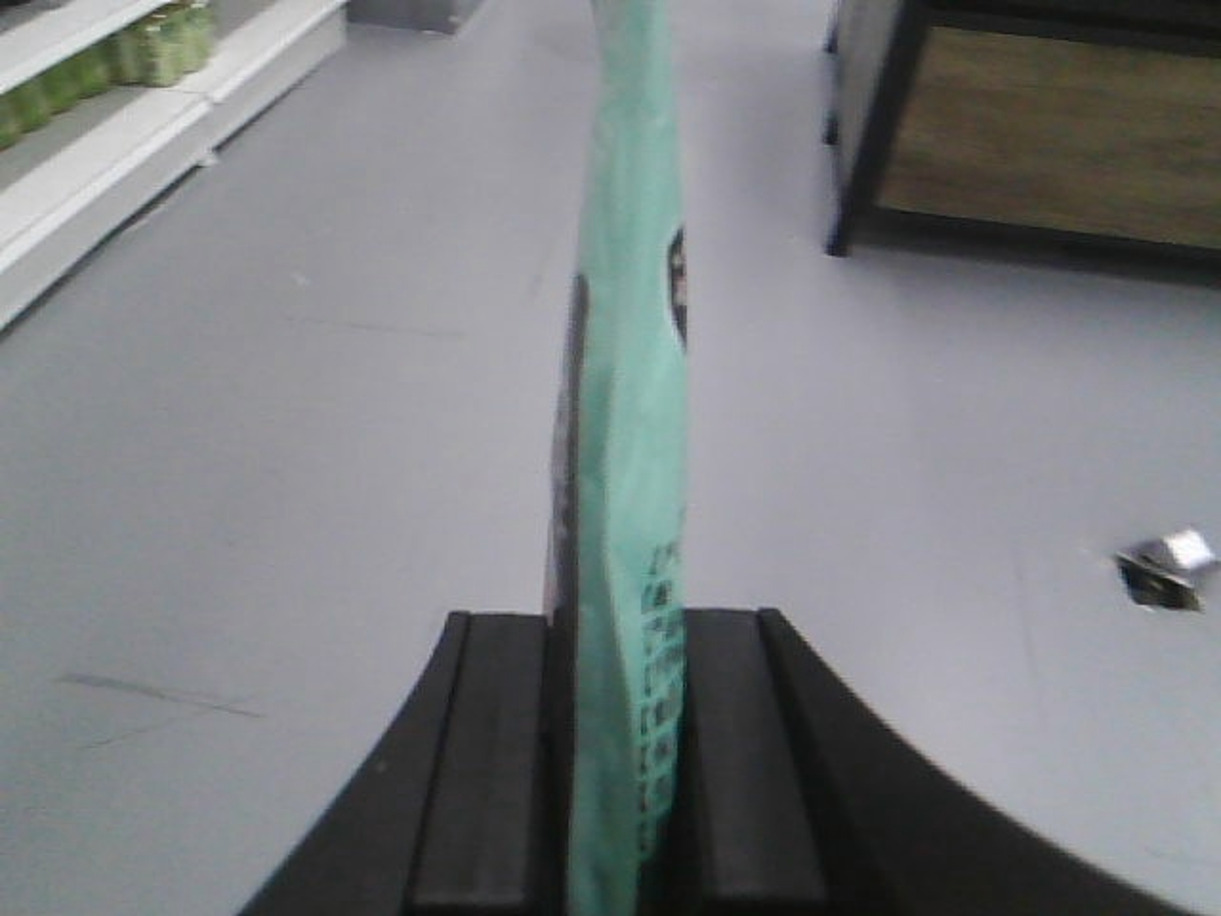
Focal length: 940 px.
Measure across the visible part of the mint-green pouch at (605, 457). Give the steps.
Physical size: about 1.6 cm
Edge pixels: (555, 457), (685, 458)
Apparent size = sqrt((685 - 555)^2 + (458 - 457)^2) = 130 px
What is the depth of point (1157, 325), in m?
2.005
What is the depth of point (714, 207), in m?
2.277
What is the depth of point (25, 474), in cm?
145.4
